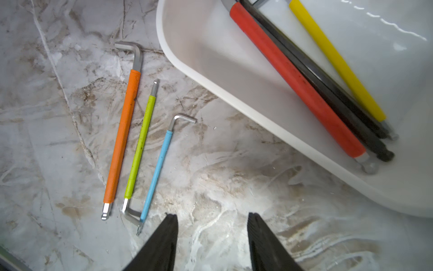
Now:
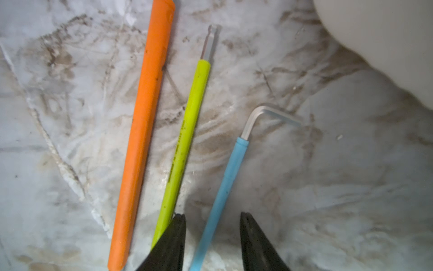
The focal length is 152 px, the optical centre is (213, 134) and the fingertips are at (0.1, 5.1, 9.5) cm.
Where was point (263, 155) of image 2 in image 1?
[180, 139]
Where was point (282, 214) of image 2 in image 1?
[191, 169]
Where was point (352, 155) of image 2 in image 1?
[221, 136]
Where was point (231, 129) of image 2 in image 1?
[166, 126]
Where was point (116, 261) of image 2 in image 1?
[107, 203]
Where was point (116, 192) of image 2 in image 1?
[110, 162]
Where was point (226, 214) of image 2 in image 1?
[164, 171]
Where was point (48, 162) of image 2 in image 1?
[78, 149]
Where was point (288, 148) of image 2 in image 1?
[192, 134]
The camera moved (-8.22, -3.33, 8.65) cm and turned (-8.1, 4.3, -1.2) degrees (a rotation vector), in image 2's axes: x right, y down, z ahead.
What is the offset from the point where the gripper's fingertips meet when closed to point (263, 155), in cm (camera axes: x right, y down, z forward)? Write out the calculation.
In image 1: (180, 139)
Lens distortion: small
Corrected for the turn = (180, 139) rotated by (8.1, -4.3, 1.2) degrees = (168, 116)
Shift in x = 168 - 263 = -95 px
Pixels from centre = 168 - 213 = -45 px
Depth = (focal length × move right - pixels from centre × move ahead) / shift = (152 × (-8.22) - (-45) × 8.65) / (-95) = (-1249.44 - (-389.25)) / (-95) = -860.19 / (-95) = 9.1 cm
Right of the camera = (x - centre x) × depth / focal length = (263 - 213) × 9.1 / 152 = 3.0 cm
Down from the camera = (y - centre y) × depth / focal length = (155 - 134) × 9.1 / 152 = 1.3 cm
Offset = (right, down, depth) - fingertips = (3.0, 1.3, 9.1) - (0.1, 5.1, 9.5) = (2.9, -3.8, -0.4) cm
If I closed now, would that point be between the fingertips? no
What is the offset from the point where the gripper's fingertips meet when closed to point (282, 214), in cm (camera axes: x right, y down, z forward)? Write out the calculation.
In image 1: (191, 169)
Lens distortion: small
Corrected for the turn = (191, 169) rotated by (8.1, -4.3, 1.2) degrees = (179, 147)
Shift in x = 179 - 282 = -103 px
Pixels from centre = 179 - 213 = -34 px
Depth = (focal length × move right - pixels from centre × move ahead) / shift = (152 × (-8.22) - (-34) × 8.65) / (-103) = (-1249.44 - (-294.1)) / (-103) = -955.34 / (-103) = 9.3 cm
Right of the camera ≈ 4.2 cm
Down from the camera ≈ 4.6 cm
Offset = (right, down, depth) - fingertips = (4.2, 4.6, 9.3) - (0.1, 5.1, 9.5) = (4.1, -0.5, -0.2) cm
If I closed now, would that point be between the fingertips? maybe
